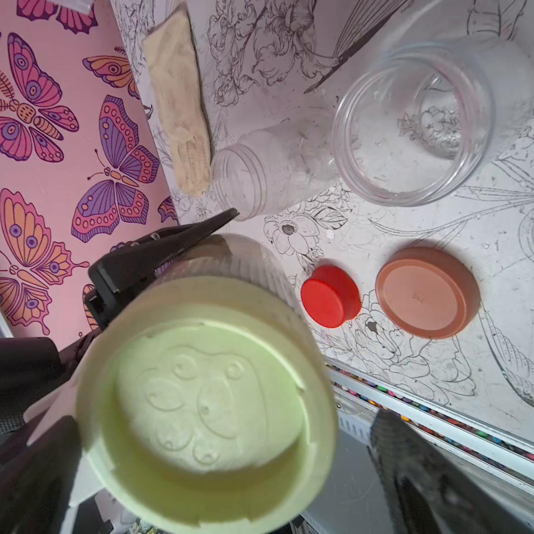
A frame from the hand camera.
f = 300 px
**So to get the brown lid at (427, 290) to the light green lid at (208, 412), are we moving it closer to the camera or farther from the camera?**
closer

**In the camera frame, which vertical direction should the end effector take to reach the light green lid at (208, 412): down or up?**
up

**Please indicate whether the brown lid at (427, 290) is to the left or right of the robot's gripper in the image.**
right

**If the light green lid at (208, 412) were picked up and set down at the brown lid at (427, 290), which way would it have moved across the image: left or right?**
right

